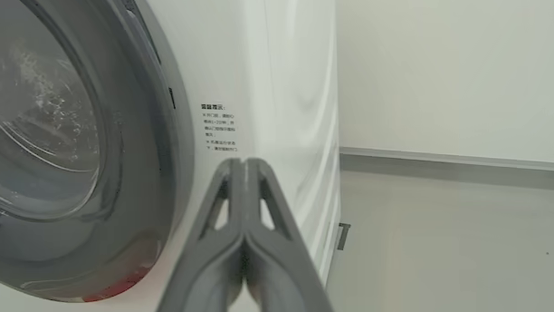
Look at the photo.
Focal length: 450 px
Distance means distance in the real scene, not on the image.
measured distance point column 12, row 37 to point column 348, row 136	29.6 in
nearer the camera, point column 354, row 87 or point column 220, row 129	point column 220, row 129
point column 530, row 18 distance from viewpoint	31.4 in
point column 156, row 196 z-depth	14.5 in
